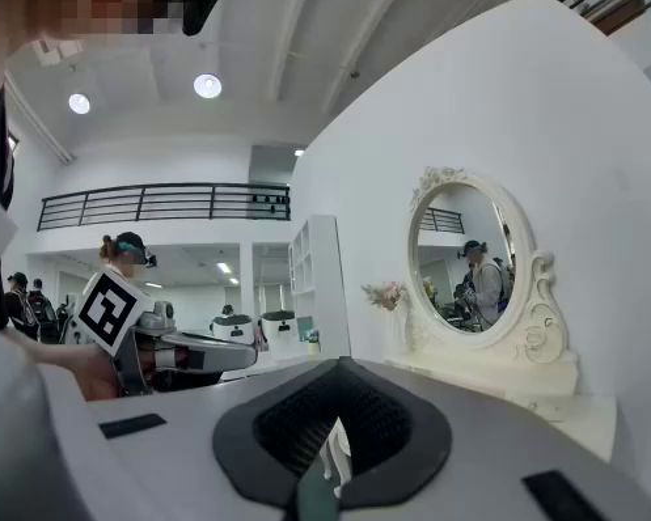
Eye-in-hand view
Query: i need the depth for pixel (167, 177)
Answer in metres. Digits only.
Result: 3.27
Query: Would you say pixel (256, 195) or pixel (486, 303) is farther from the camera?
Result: pixel (256, 195)
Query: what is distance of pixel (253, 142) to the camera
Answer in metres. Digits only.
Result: 3.96
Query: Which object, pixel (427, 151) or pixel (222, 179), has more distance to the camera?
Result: pixel (222, 179)
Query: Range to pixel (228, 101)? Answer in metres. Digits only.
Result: 3.72
